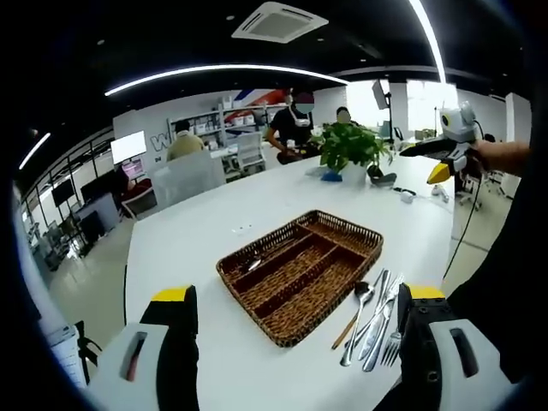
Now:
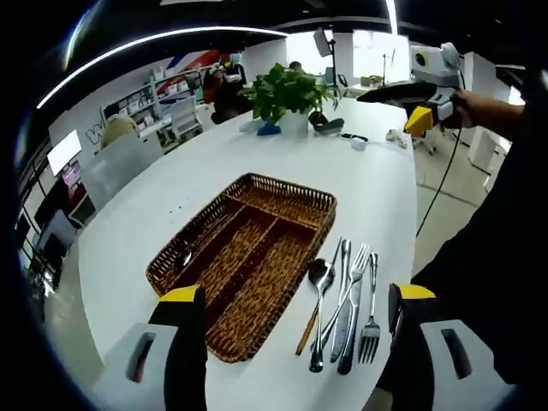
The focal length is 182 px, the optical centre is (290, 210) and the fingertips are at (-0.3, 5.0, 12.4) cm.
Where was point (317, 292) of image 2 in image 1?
[359, 303]
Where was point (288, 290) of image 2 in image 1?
[336, 299]
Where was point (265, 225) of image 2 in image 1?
[325, 250]
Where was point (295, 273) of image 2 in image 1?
[343, 286]
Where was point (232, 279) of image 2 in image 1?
[292, 285]
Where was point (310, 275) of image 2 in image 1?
[355, 291]
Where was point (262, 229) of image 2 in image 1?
[322, 253]
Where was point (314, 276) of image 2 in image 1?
[358, 292]
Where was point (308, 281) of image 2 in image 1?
[353, 295]
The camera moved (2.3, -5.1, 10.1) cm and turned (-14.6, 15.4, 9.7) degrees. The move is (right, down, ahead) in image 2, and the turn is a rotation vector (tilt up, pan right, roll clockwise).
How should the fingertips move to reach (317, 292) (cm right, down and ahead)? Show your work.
In image 1: (359, 303)
Lens distortion: too large to triangulate
Depth by eye ≈ 27.6 cm
Right of the camera ≈ 4.4 cm
Down from the camera ≈ 13.4 cm
Offset = (right, down, depth) - fingertips = (4.4, 13.4, 27.6) - (-0.3, 5.0, 12.4) = (4.7, 8.4, 15.2) cm
Between the fingers? no
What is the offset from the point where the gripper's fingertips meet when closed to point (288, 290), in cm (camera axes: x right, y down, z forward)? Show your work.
In image 1: (336, 299)
Lens distortion: large, but it mostly cancels out here
Corrected for the turn = (336, 299) rotated by (14.6, -15.4, -9.7) degrees = (293, 241)
Disparity in y = 241 - 290 = -49 px
Pixels from centre = 241 - 210 = 31 px
Depth = (focal length · move down - pixels from centre · move ahead) / disparity = (182 · (-5.1) - 31 · 10.1) / (-49) = (-928.2 - 313.1) / (-49) = -1241.3 / (-49) = 25.3 cm
Right of the camera ≈ -0.3 cm
Down from the camera ≈ 12.0 cm
Offset = (right, down, depth) - fingertips = (-0.3, 12.0, 25.3) - (-0.3, 5.0, 12.4) = (0.0, 7.0, 12.9) cm
Between the fingers? no
